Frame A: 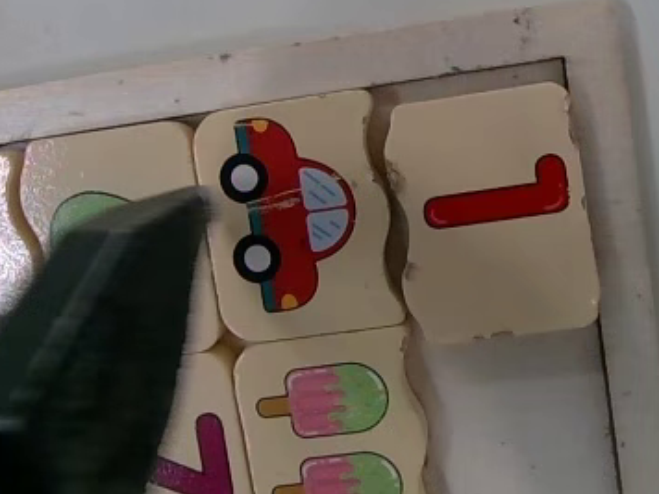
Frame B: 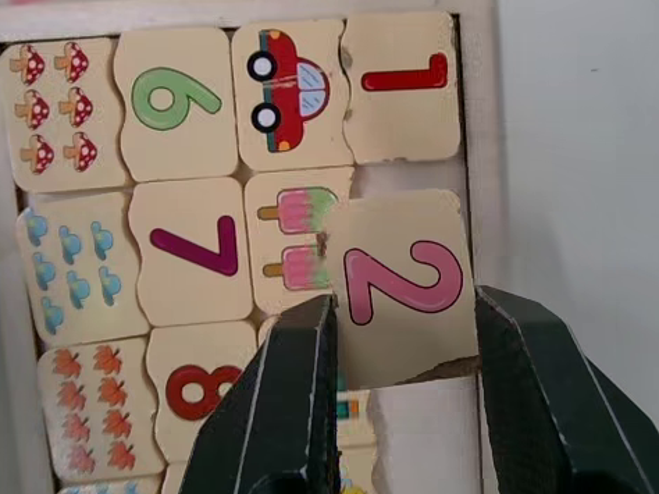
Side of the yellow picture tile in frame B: left.
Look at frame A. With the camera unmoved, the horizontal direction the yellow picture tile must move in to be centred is left.
